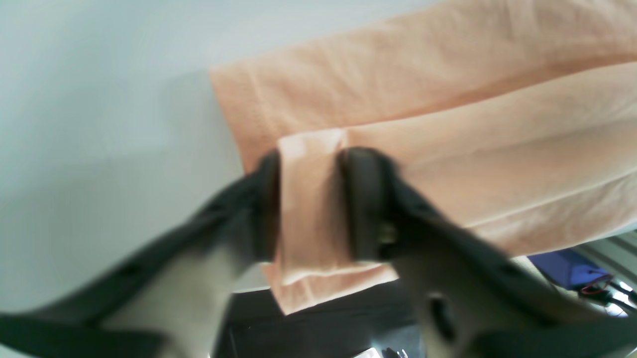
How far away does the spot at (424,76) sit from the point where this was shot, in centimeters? 13.6 cm
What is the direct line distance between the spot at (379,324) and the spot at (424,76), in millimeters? 529 mm
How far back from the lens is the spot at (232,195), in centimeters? 8.8 cm
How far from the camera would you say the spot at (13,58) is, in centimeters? 14.9 cm
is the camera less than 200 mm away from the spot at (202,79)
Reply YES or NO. YES
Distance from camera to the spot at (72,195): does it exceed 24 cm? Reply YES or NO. NO
